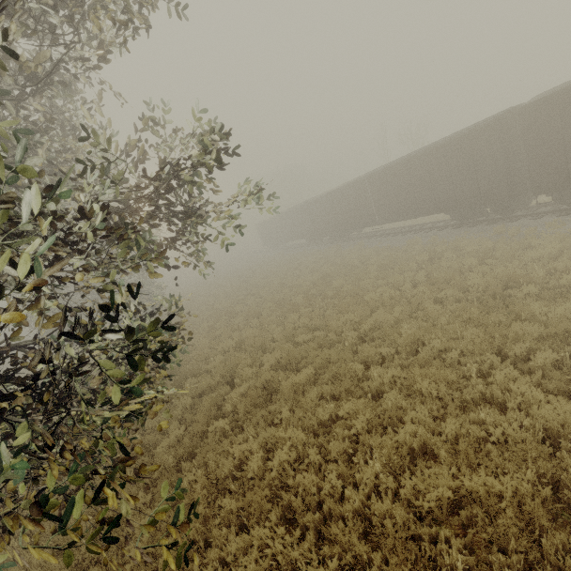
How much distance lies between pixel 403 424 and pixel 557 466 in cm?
244

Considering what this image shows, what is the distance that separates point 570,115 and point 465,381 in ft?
38.3

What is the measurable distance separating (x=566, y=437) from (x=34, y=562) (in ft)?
29.1

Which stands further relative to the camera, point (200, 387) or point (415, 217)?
point (415, 217)

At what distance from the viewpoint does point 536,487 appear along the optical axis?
12.3 feet

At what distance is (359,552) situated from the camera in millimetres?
3791

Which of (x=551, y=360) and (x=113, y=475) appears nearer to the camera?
(x=113, y=475)

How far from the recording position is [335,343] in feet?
32.6

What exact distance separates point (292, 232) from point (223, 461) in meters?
32.2

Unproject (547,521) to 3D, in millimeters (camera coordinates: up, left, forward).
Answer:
(-2781, -3088, 3480)

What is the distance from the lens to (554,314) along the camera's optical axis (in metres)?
6.85

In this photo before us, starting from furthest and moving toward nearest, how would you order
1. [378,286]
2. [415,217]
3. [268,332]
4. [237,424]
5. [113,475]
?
[415,217], [378,286], [268,332], [237,424], [113,475]

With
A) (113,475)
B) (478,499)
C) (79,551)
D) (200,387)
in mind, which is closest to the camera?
(113,475)

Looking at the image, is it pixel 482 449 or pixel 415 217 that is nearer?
pixel 482 449

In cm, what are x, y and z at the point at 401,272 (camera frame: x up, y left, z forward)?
(60, -560, 1450)

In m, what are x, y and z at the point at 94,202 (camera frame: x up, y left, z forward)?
(1.00, 2.32, 3.67)

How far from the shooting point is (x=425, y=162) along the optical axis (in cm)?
1700

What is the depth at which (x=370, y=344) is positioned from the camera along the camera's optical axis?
28.5ft

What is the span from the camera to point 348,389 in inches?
278

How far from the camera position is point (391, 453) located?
488 centimetres

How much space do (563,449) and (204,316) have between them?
18.8 meters

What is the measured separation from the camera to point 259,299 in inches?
758
